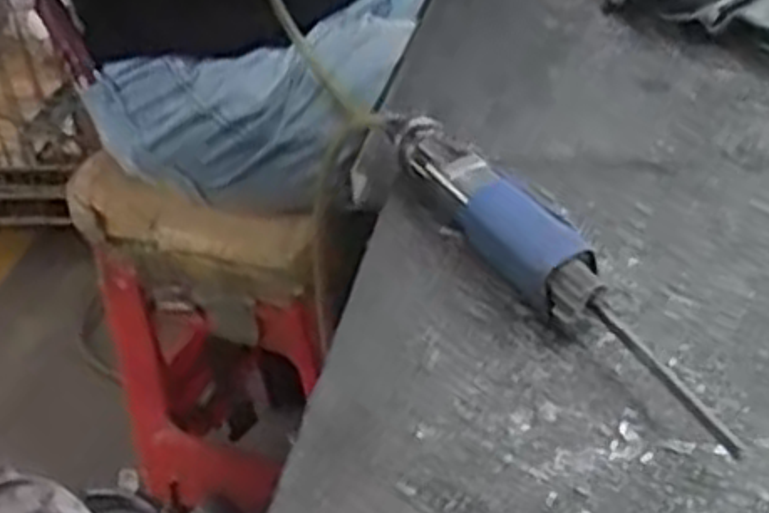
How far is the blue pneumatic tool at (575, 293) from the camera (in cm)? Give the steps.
Edge pixels: (402, 115), (738, 458)
True size across the view ≈ 21.8 cm
Size in the image = √((738 − 402)² + (458 − 115)²) = 480 px
Focal length ≈ 1090 px
Distance = focal length × true size ÷ size in the image = 1090 × 21.8 ÷ 480 = 49.5 cm
